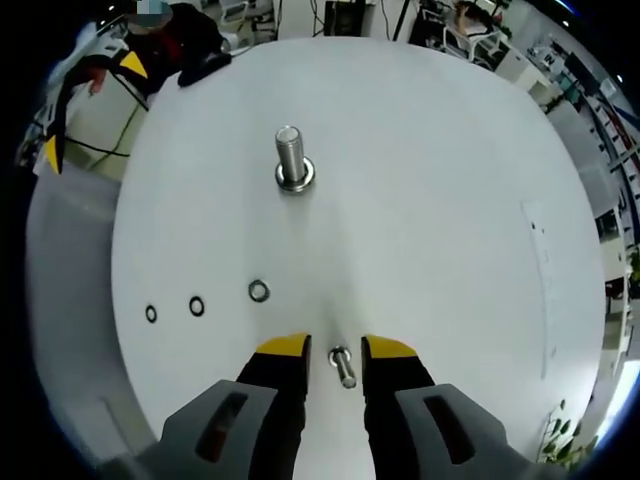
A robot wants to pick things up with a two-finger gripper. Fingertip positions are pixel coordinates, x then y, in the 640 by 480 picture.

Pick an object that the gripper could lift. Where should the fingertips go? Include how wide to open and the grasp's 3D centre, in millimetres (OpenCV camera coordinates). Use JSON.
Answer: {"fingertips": [[266, 165], [316, 156]], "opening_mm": 41, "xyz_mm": [-28, -68, 159]}

